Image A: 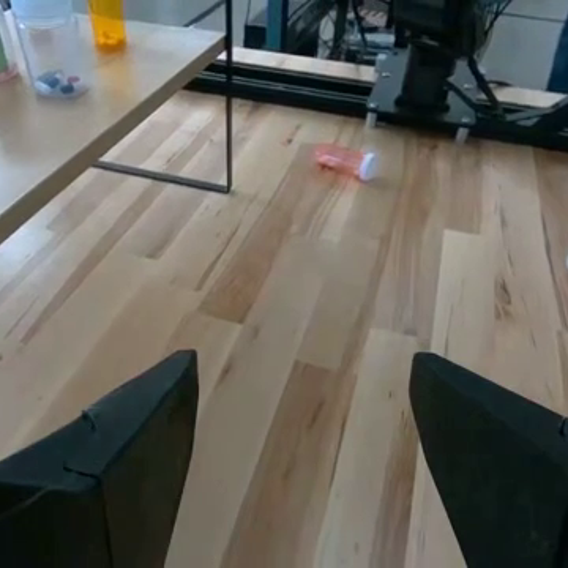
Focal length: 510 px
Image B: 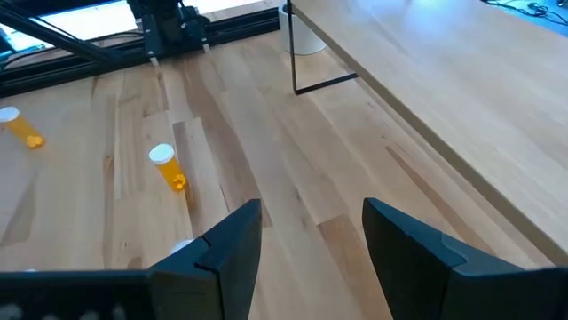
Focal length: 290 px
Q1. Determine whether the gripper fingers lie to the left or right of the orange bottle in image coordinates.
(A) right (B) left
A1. (A) right

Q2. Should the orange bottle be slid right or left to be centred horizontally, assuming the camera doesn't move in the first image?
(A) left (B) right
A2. (B) right

